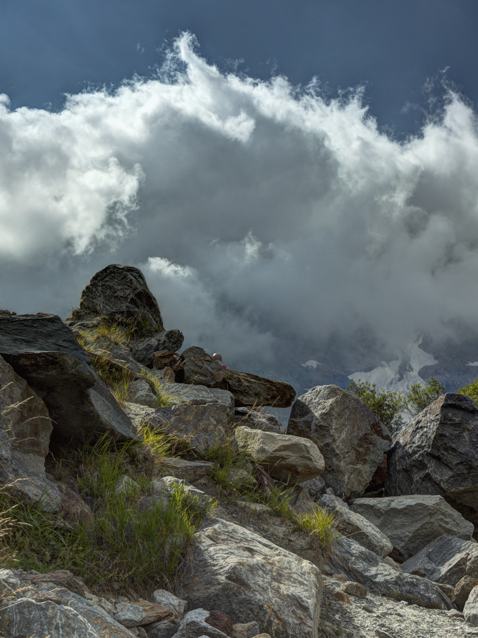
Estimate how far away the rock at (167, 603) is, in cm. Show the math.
Edges: (152, 593), (185, 610)
Actual size ≈ 30.2 cm
Size in the image = √((185 - 152)² + (610 - 593)²) = 37 px
Focal length ≈ 540 px
Depth = focal length · actual size / size in the image = 540 · 30.2 / 37 = 440.8 cm
